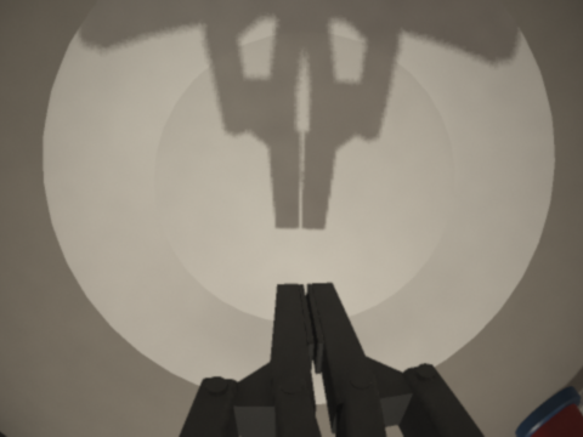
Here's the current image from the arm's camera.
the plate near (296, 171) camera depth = 0.11 metres.
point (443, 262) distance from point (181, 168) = 0.12 metres.
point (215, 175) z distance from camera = 0.11 metres.
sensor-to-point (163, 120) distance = 0.11 metres.
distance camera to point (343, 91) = 0.10 metres.
